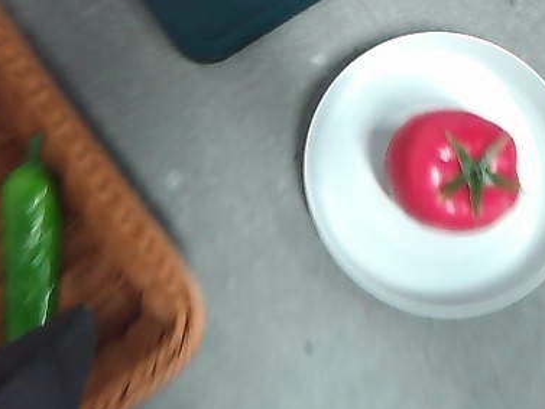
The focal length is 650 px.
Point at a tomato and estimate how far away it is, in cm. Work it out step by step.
Pixel: (453, 177)
Endpoints: (386, 169), (515, 169)
Span in pixels = 515 - 386 = 129 px
Real span ≈ 7.5 cm
Depth = focal length * real span / span in pixels = 650 * 7.5 / 129 = 37.8 cm
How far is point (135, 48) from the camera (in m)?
0.427
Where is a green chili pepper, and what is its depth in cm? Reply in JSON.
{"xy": [32, 216], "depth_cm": 36.1}
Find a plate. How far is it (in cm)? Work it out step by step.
Pixel: (427, 270)
Endpoints: (443, 32), (443, 317)
Span in pixels = 317 - 32 = 285 px
Real span ≈ 18.8 cm
Depth = focal length * real span / span in pixels = 650 * 18.8 / 285 = 42.9 cm
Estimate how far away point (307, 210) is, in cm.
42.7
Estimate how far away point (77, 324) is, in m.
0.116
